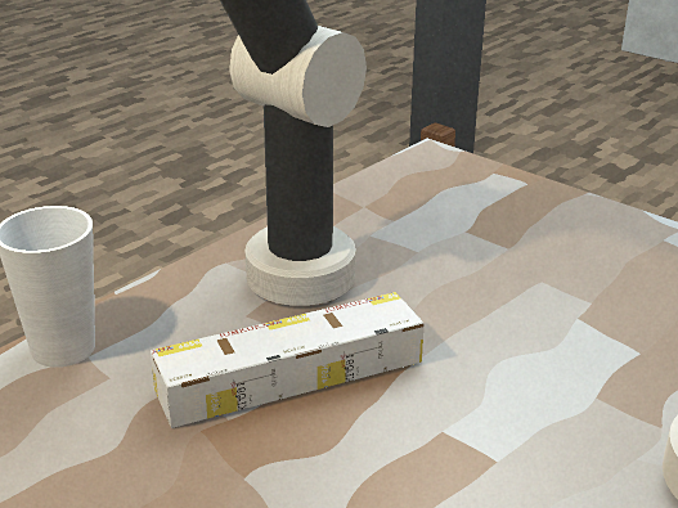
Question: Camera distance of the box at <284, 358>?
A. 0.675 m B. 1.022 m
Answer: A. 0.675 m

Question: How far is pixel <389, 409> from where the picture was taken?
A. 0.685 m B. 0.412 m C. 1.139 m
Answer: A. 0.685 m

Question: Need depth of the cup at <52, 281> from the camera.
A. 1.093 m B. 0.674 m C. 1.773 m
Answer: B. 0.674 m

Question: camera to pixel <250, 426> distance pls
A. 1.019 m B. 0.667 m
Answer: B. 0.667 m

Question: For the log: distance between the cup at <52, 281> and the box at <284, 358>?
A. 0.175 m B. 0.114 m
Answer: A. 0.175 m

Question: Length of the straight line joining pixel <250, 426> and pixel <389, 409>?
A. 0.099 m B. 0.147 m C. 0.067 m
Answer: A. 0.099 m

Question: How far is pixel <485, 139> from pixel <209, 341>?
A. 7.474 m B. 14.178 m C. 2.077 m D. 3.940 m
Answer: C. 2.077 m

